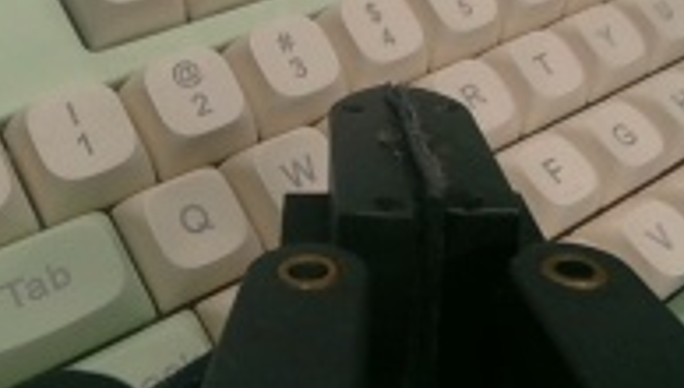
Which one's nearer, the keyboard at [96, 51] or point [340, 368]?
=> Point [340, 368].
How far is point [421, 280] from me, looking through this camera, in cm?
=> 8.0 cm.
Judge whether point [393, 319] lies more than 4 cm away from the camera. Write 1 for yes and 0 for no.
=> 1
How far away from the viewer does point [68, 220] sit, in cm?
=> 11.1 cm.
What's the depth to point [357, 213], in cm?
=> 7.9 cm.
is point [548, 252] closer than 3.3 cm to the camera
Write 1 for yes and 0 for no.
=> 0
